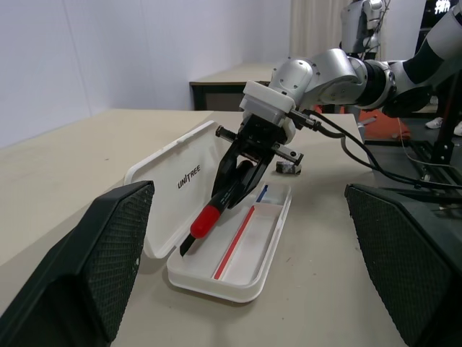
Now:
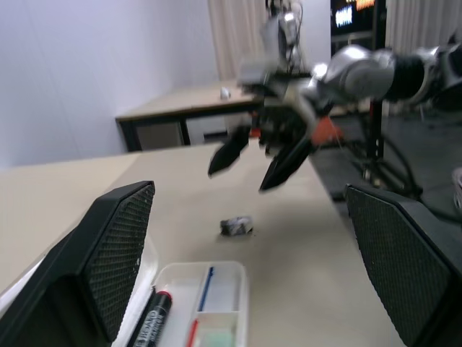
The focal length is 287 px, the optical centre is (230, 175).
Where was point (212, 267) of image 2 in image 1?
[267, 185]
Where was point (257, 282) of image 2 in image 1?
[298, 200]
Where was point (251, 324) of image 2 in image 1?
[290, 219]
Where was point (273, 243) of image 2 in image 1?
[315, 181]
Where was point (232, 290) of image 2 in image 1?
[279, 200]
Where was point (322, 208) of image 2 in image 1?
[362, 168]
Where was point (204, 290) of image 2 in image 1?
[259, 196]
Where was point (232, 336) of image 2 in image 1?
[276, 220]
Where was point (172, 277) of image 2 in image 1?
hidden
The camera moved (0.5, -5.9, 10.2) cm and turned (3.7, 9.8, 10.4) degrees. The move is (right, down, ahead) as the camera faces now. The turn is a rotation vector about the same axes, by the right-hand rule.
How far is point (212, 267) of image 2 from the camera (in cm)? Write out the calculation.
Match in image 1: (267, 185)
Lens distortion: small
Corrected for the turn = (267, 185) rotated by (-3.7, -9.8, -10.4) degrees = (221, 201)
Shift in y = 201 − 267 = -66 px
Pixels from centre = 201 − 175 = 26 px
Depth = (focal length × move down − pixels from centre × move ahead) / shift = (287 × (-5.9) − 26 × 10.2) / (-66) = (-1693.3 − 265.2) / (-66) = -1958.5 / (-66) = 29.7 cm
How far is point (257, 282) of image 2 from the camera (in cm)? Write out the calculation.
Match in image 1: (298, 200)
Lens distortion: small
Corrected for the turn = (298, 200) rotated by (-3.7, -9.8, -10.4) degrees = (253, 210)
Shift in y = 210 − 282 = -72 px
Pixels from centre = 210 − 175 = 35 px
Depth = (focal length × move down − pixels from centre × move ahead) / shift = (287 × (-5.9) − 35 × 10.2) / (-72) = (-1693.3 − 357) / (-72) = -2050.3 / (-72) = 28.5 cm
